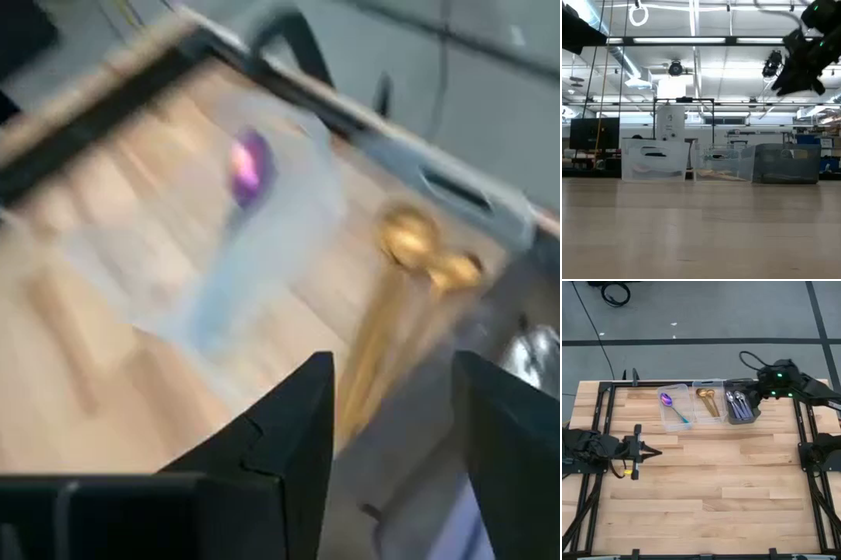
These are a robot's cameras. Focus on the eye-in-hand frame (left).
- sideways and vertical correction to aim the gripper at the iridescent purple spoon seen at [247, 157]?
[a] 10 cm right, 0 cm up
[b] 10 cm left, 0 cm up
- [b]
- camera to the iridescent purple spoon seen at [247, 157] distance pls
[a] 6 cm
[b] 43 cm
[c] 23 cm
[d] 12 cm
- [b]
